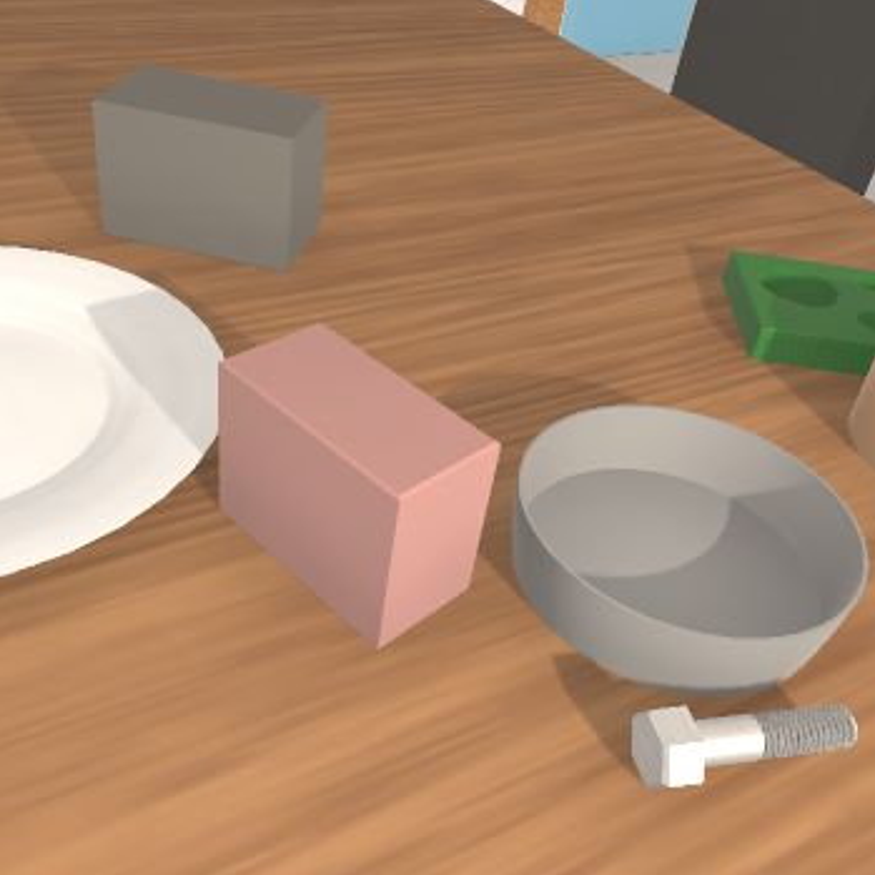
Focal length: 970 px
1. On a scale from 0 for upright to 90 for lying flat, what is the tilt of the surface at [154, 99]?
89 deg.
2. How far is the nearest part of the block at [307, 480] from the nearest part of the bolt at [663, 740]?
0.06m.
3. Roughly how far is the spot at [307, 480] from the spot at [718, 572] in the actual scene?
0.14m.
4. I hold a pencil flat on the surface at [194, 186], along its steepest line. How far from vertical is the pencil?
0 deg.
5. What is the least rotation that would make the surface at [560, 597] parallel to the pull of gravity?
7 deg.
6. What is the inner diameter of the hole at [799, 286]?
0.04m.
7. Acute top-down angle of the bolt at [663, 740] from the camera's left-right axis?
14 deg.
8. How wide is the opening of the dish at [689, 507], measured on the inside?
0.10m.
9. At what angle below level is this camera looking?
37 deg.
